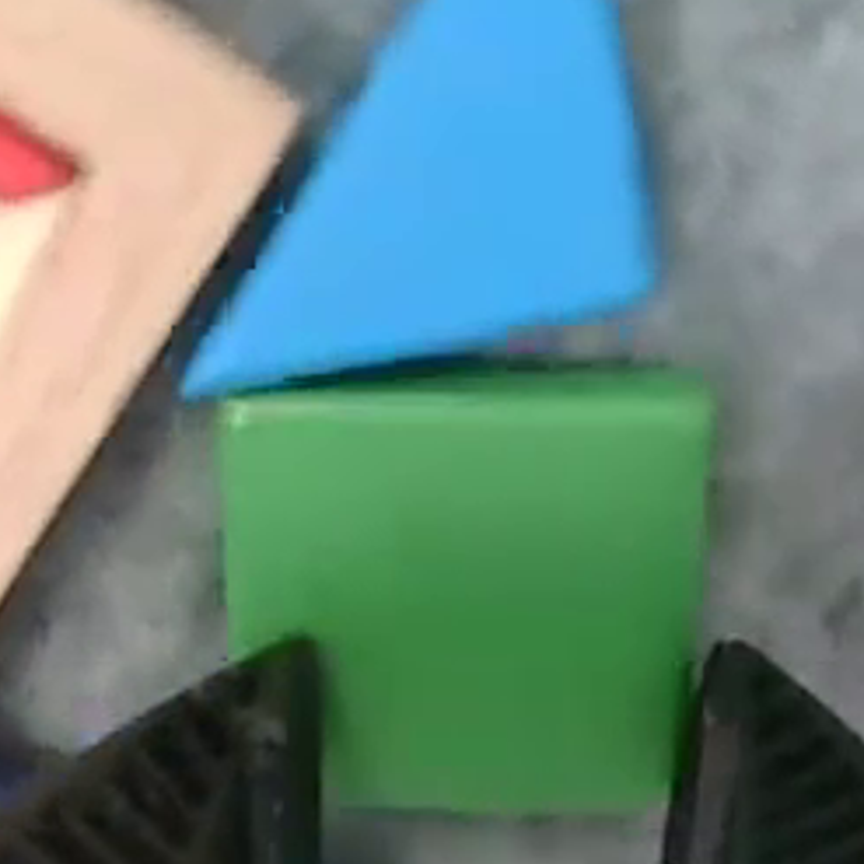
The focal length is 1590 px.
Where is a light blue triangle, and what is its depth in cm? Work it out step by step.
Pixel: (484, 176)
Edge pixels: (365, 77), (655, 252)
Size in the image = √((655 - 365)² + (252 - 77)²) = 339 px
Physical size ≈ 2.4 cm
Depth = focal length · physical size / size in the image = 1590 · 2.4 / 339 = 11.3 cm
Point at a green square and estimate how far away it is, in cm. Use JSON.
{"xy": [484, 561], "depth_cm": 11.9}
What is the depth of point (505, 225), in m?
0.111
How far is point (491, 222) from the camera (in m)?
0.111
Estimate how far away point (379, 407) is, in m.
0.115
